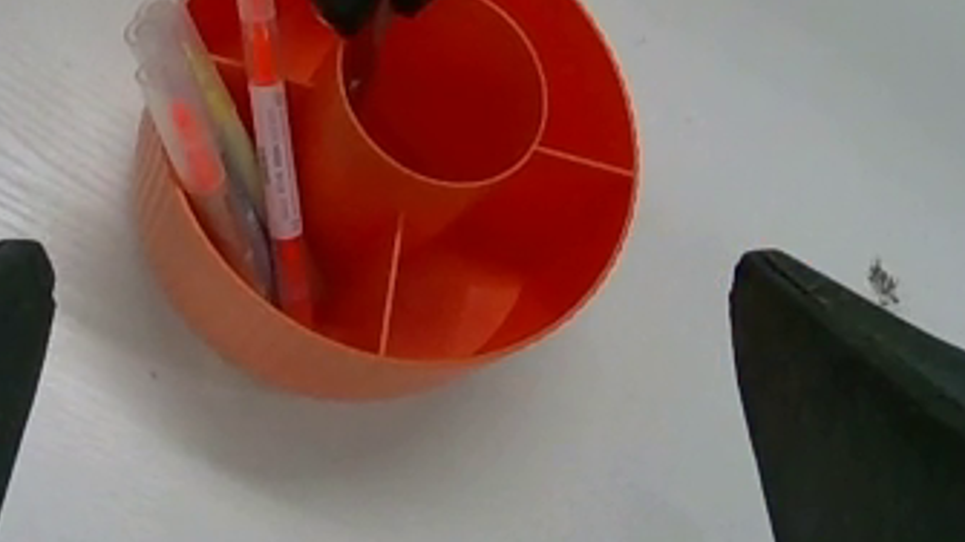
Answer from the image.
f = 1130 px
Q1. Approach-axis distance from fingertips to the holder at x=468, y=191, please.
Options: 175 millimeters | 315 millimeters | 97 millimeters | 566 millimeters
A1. 97 millimeters

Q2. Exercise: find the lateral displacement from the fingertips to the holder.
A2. right: 16 millimeters

